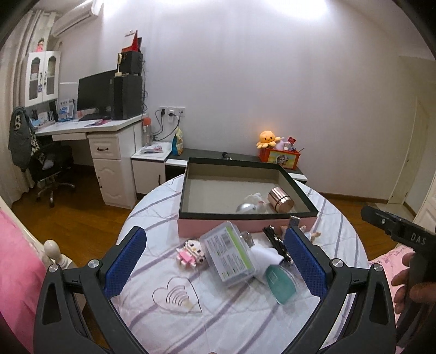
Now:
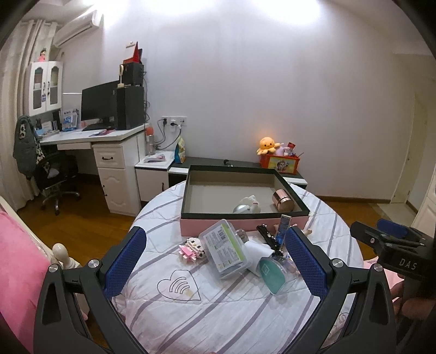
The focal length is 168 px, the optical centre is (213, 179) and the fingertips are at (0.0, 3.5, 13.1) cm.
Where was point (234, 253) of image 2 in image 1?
[240, 260]
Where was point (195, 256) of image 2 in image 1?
[195, 261]
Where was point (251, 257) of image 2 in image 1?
[258, 264]
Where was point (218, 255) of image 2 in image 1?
[221, 262]
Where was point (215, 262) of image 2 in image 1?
[218, 270]
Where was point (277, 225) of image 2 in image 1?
[284, 227]
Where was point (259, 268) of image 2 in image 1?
[266, 275]
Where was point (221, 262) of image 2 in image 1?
[225, 270]
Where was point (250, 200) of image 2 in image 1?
[255, 198]
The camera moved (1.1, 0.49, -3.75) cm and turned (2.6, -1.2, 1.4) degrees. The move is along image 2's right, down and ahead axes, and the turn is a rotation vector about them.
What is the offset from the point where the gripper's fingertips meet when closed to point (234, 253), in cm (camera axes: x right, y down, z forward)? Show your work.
In image 1: (240, 260)
Lens distortion: too large to triangulate
Estimated depth ≈ 23.0 cm
Right of the camera ≈ 3.0 cm
Down from the camera ≈ 11.0 cm
From the fingertips = (right, down, depth) − fingertips = (3.0, 11.0, 23.0) − (0.0, 3.5, 13.1) = (3.0, 7.5, 9.9) cm
If I closed now, would that point be between the fingertips? no
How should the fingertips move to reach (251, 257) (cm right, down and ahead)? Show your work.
In image 1: (258, 264)
Lens distortion: too large to triangulate
Estimated depth ≈ 24.2 cm
Right of the camera ≈ 5.9 cm
Down from the camera ≈ 12.4 cm
From the fingertips = (right, down, depth) − fingertips = (5.9, 12.4, 24.2) − (0.0, 3.5, 13.1) = (5.9, 8.9, 11.1) cm
If I closed now, would that point be between the fingertips? no
